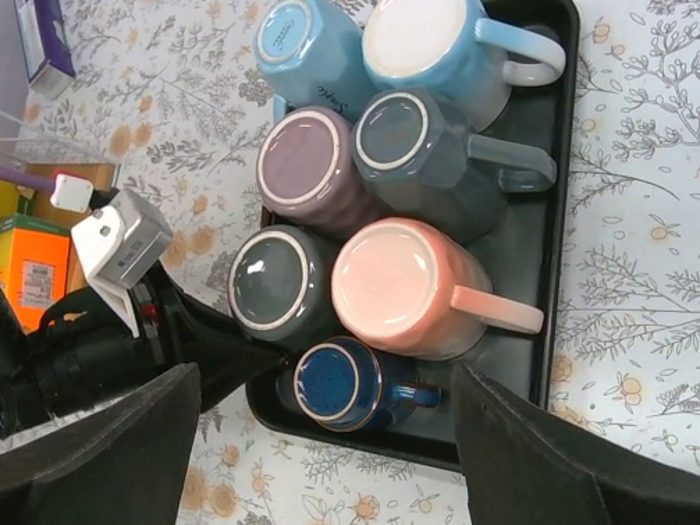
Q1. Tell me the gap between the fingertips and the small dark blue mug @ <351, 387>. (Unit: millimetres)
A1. Around 201 millimetres.

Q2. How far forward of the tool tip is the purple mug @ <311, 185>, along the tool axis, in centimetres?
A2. Around 22.5 centimetres.

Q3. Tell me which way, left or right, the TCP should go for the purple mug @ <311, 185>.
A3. Left.

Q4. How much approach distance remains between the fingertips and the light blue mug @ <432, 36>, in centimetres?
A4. Around 26.9 centimetres.

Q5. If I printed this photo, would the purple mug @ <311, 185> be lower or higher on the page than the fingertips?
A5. Higher.

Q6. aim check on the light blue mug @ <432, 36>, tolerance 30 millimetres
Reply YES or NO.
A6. NO.

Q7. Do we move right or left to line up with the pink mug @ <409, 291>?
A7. Right.

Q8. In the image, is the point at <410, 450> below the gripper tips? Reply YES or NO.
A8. YES.

